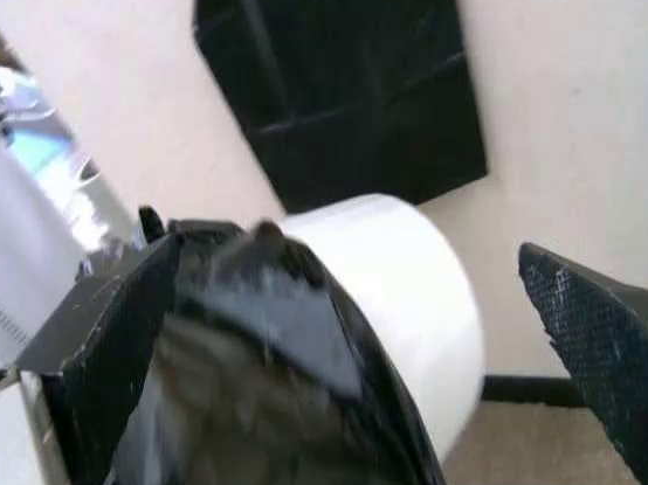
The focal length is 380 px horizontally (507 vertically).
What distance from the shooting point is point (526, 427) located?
677mm

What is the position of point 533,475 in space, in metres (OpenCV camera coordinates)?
(0.341, 0.284, 0.635)

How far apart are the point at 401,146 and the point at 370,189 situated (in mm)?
68

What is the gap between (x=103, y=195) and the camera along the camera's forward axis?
1.091 meters

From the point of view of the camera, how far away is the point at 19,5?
55.7 cm

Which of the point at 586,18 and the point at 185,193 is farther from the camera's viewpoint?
the point at 185,193

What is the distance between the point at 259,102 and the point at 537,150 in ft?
1.100

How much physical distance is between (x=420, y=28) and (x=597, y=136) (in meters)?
0.209

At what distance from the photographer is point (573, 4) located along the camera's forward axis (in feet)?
1.153

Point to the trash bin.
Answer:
(400, 296)

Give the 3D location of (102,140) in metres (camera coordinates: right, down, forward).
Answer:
(-0.418, -0.144, 0.681)

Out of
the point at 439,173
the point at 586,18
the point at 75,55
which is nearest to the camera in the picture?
the point at 586,18

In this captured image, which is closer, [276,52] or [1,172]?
[276,52]

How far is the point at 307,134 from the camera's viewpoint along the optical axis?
489 mm

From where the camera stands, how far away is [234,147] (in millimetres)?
585

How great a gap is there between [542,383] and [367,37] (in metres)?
0.547

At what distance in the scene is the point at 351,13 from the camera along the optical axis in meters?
0.387

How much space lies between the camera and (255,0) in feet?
1.360
